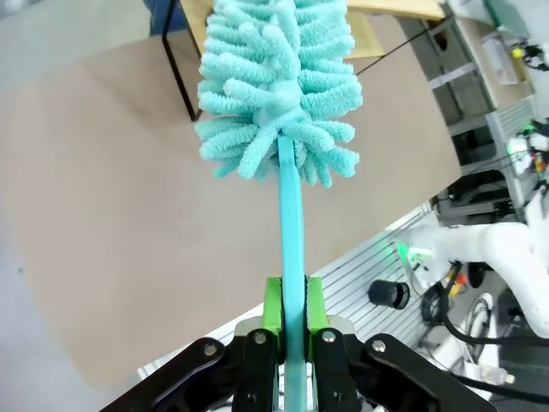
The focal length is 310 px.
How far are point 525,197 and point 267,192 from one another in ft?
6.01

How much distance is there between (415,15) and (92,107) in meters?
0.59

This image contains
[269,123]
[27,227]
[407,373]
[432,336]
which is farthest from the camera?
[432,336]

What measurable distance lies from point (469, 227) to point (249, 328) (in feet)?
2.97

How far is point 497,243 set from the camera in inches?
25.05

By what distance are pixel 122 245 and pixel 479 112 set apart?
11.287 ft

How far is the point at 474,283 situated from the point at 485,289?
0.10 metres

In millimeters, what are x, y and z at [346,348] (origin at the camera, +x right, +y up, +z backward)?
(25, -48, -100)

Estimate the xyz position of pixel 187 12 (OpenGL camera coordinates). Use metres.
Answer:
(-0.142, 0.320, -0.417)

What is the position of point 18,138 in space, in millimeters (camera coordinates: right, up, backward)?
(-475, 134, -423)

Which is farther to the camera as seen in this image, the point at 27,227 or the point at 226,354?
the point at 27,227

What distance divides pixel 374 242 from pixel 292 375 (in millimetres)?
850

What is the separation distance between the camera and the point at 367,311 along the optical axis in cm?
88.8

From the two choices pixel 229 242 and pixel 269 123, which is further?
pixel 229 242

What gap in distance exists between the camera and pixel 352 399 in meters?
0.08

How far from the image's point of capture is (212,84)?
5.66 inches

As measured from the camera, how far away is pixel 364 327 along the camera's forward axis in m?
0.88

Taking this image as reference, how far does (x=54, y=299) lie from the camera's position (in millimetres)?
435

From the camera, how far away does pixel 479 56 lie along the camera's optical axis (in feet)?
4.26

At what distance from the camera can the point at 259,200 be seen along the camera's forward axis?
0.62 meters

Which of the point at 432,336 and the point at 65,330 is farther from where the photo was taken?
the point at 432,336

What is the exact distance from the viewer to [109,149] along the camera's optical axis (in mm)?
501

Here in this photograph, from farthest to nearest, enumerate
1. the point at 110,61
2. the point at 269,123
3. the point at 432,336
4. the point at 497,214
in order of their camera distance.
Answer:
the point at 497,214
the point at 432,336
the point at 110,61
the point at 269,123
